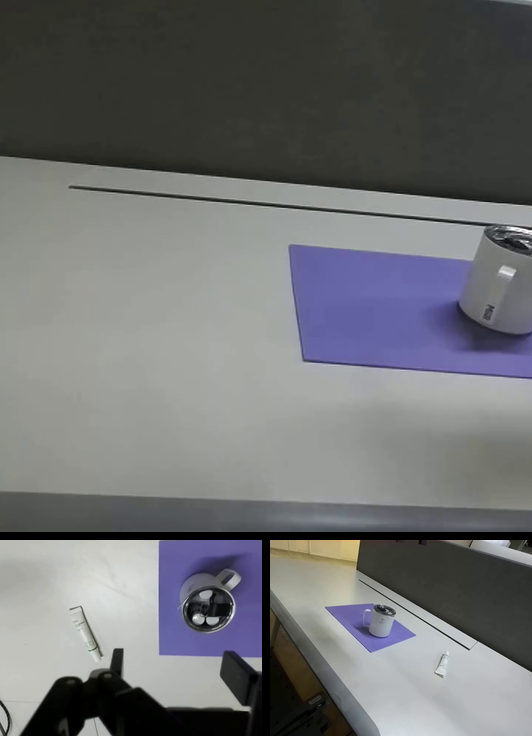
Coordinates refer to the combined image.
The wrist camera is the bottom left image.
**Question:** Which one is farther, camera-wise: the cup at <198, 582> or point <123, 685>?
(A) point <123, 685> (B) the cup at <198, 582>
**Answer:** (B)

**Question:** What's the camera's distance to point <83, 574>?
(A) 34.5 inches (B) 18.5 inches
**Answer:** (B)

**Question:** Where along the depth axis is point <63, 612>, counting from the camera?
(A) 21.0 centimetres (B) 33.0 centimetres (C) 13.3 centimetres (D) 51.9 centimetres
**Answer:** (D)

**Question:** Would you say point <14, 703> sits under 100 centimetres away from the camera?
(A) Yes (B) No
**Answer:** (A)

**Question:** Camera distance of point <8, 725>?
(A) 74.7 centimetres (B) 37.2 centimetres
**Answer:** (A)

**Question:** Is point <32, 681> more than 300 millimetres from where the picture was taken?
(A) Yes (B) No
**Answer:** (A)

